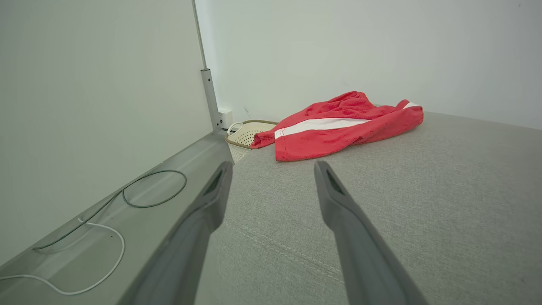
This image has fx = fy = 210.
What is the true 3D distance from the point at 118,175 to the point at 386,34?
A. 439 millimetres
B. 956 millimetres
B

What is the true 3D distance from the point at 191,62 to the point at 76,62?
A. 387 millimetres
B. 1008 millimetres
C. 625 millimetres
A

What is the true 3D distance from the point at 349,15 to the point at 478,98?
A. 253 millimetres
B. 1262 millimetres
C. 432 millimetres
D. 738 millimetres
C

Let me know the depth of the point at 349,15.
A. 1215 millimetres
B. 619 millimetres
B

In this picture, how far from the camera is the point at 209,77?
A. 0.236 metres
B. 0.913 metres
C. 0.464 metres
B

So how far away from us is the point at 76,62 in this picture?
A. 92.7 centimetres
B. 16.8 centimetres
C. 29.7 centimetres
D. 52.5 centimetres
D

